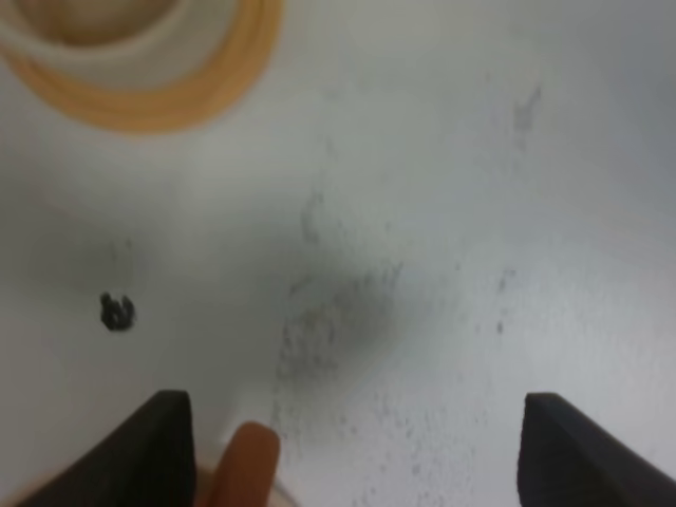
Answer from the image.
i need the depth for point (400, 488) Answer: ~178 mm.
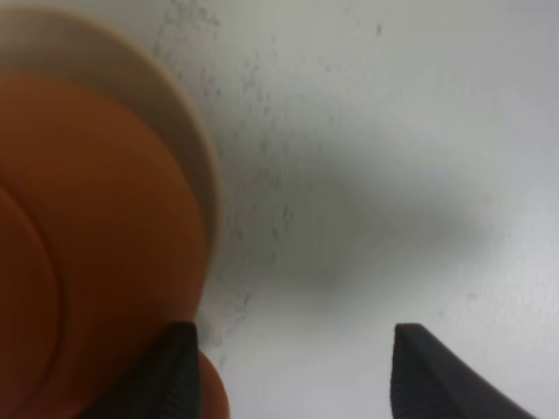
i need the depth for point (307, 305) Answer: ~167 mm.
